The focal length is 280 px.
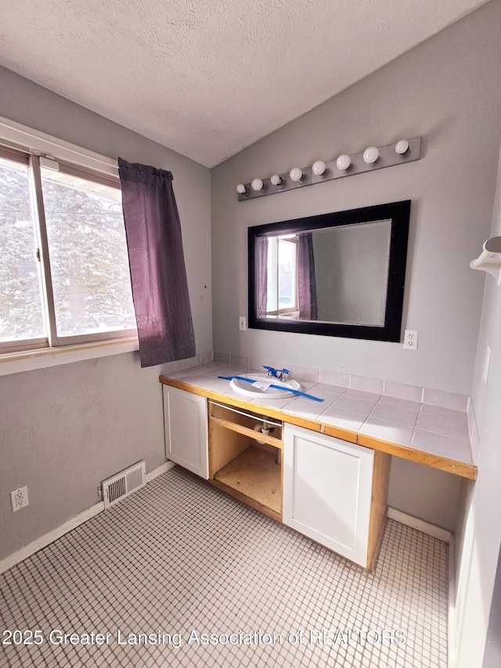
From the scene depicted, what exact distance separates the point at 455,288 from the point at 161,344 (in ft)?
5.52

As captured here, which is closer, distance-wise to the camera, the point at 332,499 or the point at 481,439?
the point at 481,439

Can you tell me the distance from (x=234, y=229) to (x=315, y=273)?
0.76 meters

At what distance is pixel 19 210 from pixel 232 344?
4.91 feet

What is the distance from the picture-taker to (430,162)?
1.36 m

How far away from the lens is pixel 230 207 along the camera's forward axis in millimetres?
2135

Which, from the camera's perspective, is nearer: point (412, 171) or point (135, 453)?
point (412, 171)

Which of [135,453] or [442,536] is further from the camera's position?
[135,453]

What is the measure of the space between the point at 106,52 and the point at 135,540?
2354 mm

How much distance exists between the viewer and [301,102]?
1603 millimetres

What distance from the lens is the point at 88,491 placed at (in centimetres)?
168

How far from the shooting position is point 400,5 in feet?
3.64

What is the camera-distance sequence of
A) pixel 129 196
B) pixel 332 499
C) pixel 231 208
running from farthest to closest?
pixel 231 208 → pixel 129 196 → pixel 332 499

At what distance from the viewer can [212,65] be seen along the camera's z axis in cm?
131

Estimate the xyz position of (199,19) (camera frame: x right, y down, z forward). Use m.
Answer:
(-0.20, -1.22, 1.10)

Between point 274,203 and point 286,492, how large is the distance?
1773 mm

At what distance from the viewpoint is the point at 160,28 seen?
3.66 feet

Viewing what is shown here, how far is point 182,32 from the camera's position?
3.75 ft

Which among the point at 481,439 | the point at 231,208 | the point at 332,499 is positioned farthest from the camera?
the point at 231,208

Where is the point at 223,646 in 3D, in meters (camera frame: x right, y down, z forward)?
(-0.10, 1.21, 1.10)

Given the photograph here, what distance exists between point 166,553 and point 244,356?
128cm

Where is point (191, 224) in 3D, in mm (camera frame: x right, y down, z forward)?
(-442, -820, 2113)

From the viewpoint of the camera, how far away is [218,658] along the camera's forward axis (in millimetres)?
1057
